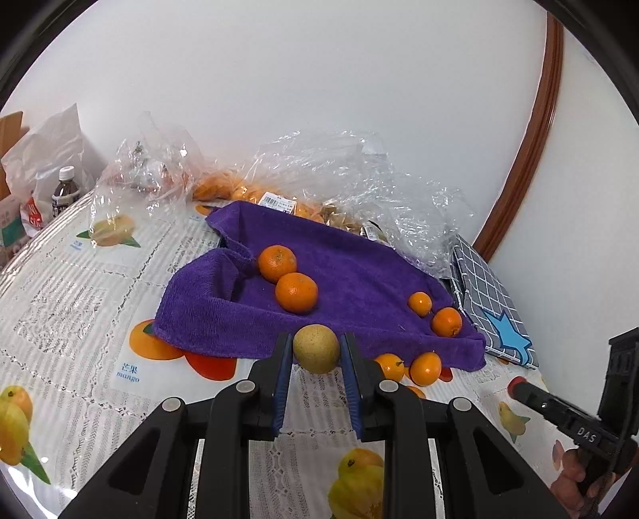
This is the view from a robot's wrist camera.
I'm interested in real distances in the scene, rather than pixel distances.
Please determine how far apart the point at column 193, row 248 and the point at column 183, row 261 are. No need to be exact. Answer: Roughly 0.03 m.
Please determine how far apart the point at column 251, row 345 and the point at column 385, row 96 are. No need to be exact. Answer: Roughly 0.53 m.
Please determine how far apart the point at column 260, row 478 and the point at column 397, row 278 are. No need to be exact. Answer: Roughly 0.35 m.
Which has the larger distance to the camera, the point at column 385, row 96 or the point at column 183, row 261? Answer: The point at column 385, row 96.
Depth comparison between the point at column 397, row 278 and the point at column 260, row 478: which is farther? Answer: The point at column 397, row 278.
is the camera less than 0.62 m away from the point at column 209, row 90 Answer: Yes.
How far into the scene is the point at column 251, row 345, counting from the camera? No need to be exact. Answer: Roughly 0.17 m.
